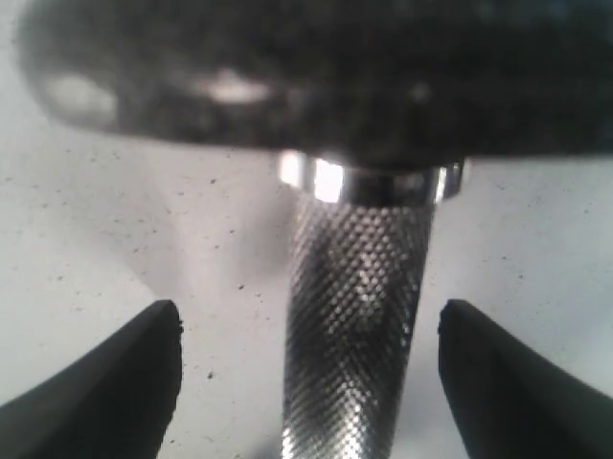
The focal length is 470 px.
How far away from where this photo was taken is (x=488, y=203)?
5.97 inches

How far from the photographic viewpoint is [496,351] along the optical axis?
89 mm

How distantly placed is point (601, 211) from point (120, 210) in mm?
156

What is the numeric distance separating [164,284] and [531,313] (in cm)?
13.1

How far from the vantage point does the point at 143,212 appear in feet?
0.395

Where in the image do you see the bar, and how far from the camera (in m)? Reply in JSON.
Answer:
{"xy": [354, 335], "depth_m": 0.099}

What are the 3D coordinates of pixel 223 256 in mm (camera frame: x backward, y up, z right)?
(-132, -14, -23)

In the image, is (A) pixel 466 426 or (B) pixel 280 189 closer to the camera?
(A) pixel 466 426

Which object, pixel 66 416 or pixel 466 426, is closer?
pixel 66 416

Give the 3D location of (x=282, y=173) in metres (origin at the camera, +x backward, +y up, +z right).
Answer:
(-0.125, 0.009, -0.006)

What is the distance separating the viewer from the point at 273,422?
162 millimetres

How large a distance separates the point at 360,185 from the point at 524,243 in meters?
0.097

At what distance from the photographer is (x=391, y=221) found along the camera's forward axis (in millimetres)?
92

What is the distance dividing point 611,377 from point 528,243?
0.298ft

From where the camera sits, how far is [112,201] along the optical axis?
0.117 m

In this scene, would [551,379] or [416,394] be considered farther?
[416,394]

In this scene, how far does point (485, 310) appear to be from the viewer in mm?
169

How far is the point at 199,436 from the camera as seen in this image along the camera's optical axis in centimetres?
15.5
